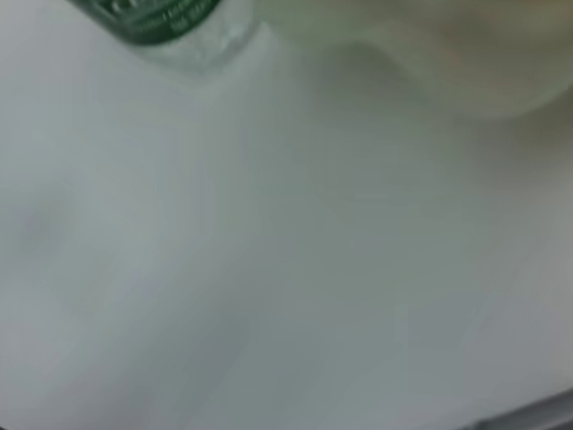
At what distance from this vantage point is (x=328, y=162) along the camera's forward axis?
344 millimetres

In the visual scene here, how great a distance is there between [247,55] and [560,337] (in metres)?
0.15

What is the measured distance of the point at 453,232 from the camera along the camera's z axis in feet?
1.05

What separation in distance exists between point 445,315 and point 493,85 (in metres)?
0.07

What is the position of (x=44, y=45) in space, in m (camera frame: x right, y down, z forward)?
(-0.098, -0.069, 0.407)

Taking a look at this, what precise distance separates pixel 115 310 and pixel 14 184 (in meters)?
0.07

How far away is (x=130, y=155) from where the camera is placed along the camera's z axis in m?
0.38

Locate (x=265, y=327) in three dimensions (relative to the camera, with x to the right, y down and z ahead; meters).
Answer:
(-0.007, 0.038, 0.336)

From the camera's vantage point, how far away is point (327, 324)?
1.076 feet

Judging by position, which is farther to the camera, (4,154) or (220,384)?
(4,154)

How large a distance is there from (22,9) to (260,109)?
12.5cm

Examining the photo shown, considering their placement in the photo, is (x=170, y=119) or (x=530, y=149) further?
(x=170, y=119)

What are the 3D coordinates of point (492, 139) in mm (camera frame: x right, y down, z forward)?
(66, -24, 324)

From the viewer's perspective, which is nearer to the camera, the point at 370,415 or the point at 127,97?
the point at 370,415

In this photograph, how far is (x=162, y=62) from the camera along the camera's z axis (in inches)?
14.45

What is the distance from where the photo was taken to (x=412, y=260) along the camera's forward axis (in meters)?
0.32

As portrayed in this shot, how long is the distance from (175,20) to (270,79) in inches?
1.72

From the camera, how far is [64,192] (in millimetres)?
384

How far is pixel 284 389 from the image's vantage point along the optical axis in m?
0.33

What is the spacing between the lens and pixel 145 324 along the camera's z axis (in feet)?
1.16

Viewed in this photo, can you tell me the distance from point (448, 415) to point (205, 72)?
0.15m
